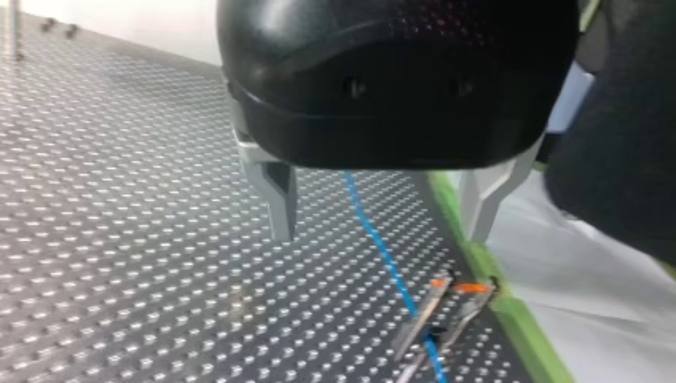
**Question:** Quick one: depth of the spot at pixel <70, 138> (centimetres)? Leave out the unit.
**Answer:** 49.4

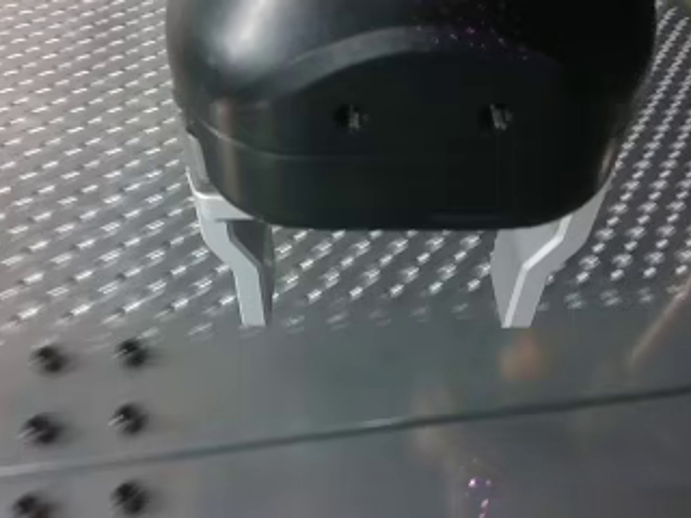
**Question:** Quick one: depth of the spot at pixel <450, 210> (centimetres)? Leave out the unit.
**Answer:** 9.2

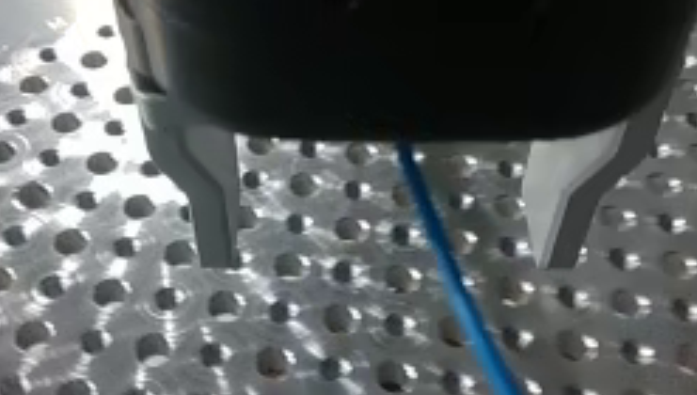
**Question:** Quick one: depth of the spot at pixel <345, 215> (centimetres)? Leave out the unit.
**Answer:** 23.1

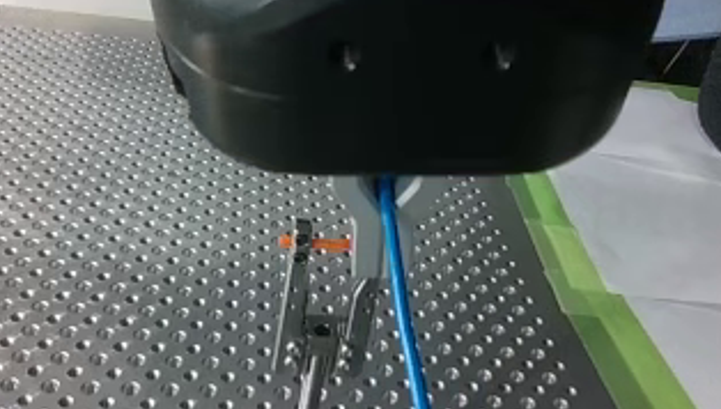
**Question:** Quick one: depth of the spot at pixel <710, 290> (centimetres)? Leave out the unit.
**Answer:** 53.4

